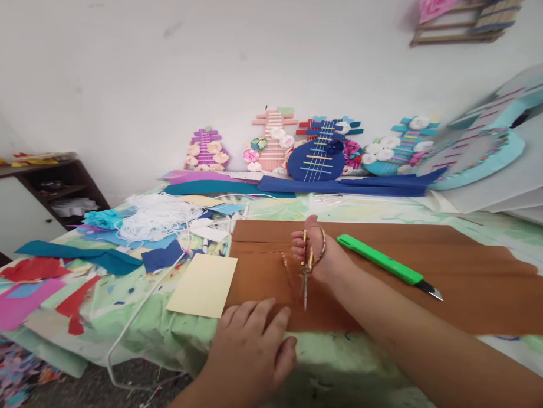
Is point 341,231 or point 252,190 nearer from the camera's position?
point 341,231

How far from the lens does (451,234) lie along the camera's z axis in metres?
0.475

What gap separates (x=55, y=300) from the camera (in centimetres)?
24.4

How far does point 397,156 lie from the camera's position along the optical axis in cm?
83.6

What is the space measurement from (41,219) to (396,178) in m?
1.846

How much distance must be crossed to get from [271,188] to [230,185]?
0.150m

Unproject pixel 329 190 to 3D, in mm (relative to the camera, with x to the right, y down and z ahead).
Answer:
(194, -63, 676)

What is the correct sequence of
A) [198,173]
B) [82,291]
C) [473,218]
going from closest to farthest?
[82,291] < [473,218] < [198,173]

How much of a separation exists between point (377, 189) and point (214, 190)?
561 mm

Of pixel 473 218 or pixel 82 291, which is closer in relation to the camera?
pixel 82 291

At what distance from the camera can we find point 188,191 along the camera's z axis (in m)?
0.657

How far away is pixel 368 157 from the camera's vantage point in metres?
0.843

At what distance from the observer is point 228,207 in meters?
0.541

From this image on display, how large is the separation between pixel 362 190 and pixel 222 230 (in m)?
0.506

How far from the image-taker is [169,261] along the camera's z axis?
0.333 metres

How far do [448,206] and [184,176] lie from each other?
2.859ft

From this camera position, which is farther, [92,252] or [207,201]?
[207,201]

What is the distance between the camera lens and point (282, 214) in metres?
0.526

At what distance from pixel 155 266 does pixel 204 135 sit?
31.20 inches

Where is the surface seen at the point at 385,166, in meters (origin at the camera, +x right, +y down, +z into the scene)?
(0.469, -0.210, 0.856)

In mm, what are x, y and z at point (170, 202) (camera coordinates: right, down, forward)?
(-292, -4, 495)

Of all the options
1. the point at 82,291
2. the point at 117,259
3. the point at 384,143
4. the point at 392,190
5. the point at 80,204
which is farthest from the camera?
the point at 80,204

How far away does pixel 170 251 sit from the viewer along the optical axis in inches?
14.18
